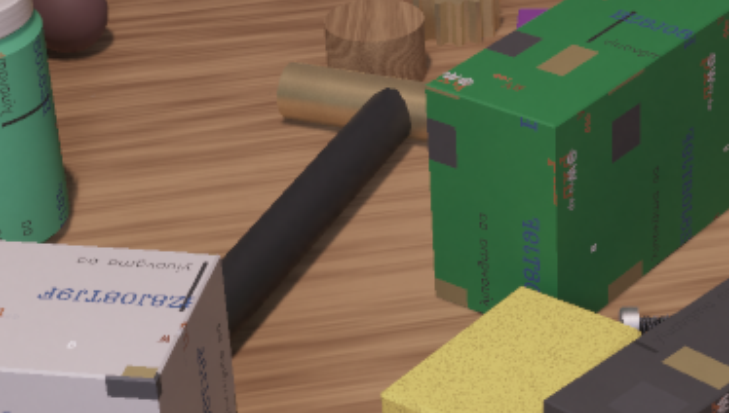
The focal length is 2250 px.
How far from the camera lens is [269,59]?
44.10 inches

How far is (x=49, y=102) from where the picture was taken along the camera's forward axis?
95.5 centimetres

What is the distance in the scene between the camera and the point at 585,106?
33.54 inches

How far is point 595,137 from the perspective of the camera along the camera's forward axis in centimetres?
86.4

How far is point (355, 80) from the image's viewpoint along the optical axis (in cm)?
103.8

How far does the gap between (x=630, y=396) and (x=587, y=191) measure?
11.2 centimetres

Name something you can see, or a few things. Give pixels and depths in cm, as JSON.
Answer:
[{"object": "gear", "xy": [459, 6], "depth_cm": 111.1}, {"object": "ball", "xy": [71, 10], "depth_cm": 111.2}, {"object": "box", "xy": [595, 137], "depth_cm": 86.4}, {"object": "sponge", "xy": [496, 394], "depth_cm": 81.0}]

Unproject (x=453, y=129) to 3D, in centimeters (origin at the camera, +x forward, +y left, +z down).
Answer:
(87.5, -3.4, -3.0)

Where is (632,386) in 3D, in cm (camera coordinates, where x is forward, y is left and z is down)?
(79.0, -9.4, 6.4)

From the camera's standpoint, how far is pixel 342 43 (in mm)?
1071

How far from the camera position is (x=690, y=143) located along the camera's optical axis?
3.035 ft

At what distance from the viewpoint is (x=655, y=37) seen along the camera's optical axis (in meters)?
0.898
